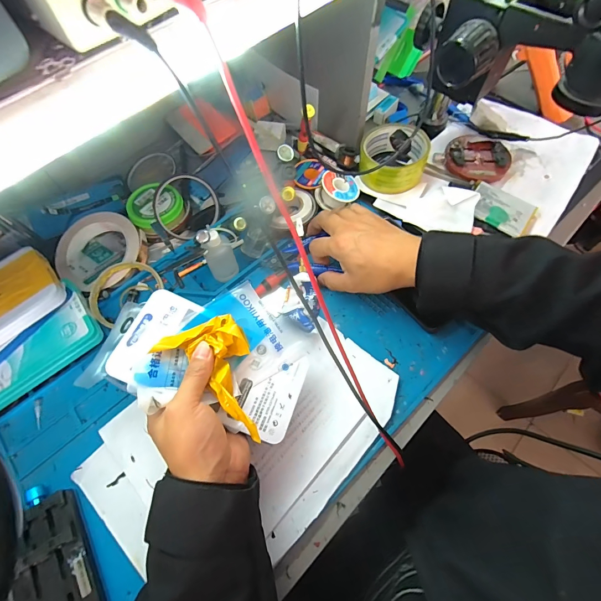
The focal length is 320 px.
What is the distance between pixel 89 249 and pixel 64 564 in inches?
13.57

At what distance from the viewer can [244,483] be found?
0.860ft

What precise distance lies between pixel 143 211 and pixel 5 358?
0.226 meters

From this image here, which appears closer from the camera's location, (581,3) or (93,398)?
(581,3)

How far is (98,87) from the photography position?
189mm

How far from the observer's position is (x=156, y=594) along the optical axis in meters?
0.215

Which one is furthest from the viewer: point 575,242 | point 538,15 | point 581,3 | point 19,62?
point 575,242

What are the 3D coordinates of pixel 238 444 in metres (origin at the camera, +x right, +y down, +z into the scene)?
(-0.054, 0.124, 0.277)

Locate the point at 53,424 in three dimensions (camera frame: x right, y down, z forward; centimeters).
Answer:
(-26.9, 13.6, 35.1)

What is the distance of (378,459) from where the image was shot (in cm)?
32.9

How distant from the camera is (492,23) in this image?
1.101 ft

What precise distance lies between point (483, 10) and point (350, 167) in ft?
0.700

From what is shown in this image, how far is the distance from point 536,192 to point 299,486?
48.0 centimetres

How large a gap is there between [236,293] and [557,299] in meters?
0.291

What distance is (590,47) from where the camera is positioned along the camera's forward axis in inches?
11.70

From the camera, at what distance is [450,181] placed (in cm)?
44.4

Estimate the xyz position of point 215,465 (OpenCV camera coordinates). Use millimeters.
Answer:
(-65, 127, 247)

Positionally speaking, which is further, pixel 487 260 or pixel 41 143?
pixel 487 260

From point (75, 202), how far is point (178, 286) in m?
0.219

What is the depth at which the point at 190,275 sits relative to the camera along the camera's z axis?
16.89 inches

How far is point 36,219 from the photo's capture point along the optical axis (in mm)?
461

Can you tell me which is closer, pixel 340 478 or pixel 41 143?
pixel 41 143

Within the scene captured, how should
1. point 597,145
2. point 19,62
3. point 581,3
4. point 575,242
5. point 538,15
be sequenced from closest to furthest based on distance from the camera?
point 19,62 → point 581,3 → point 538,15 → point 597,145 → point 575,242
